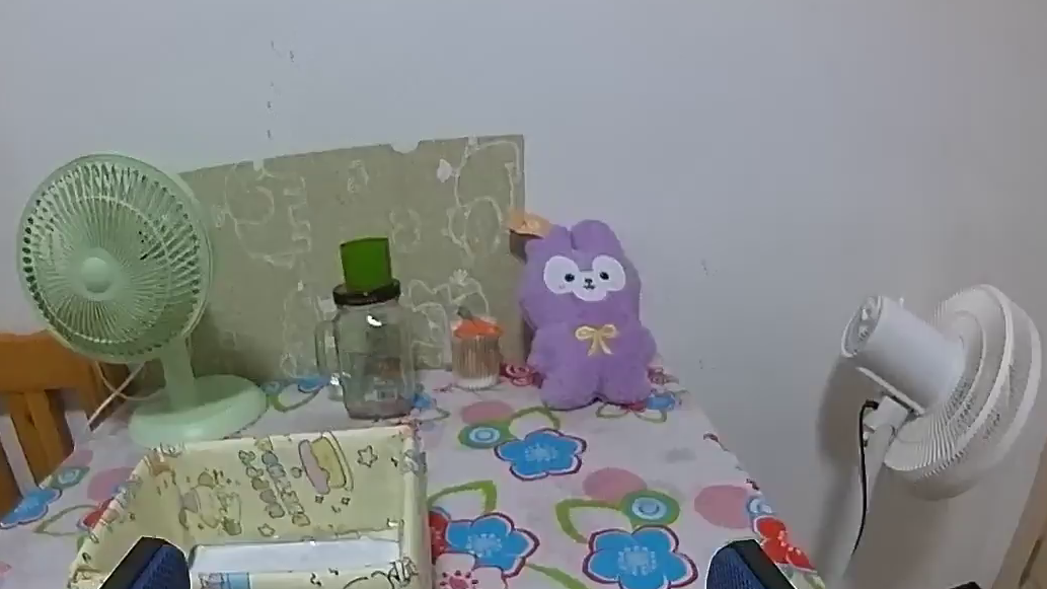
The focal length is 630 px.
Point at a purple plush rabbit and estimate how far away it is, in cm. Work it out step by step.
Location: (590, 315)
Edge pixels: (526, 326), (641, 309)
Apparent span = √((641 − 526)² + (326 − 309)²) = 116 px
Actual span ≈ 12.6 cm
Depth = focal length × actual span ÷ apparent span = 630 × 12.6 ÷ 116 = 68.4 cm
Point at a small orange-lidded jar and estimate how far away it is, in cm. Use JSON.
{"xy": [475, 355], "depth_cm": 69.4}
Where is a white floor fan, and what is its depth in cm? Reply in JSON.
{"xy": [949, 381], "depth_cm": 57.6}
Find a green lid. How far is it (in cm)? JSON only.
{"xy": [366, 264], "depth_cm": 61.4}
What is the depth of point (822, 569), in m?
0.918
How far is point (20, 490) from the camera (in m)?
0.869
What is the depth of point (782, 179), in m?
0.697
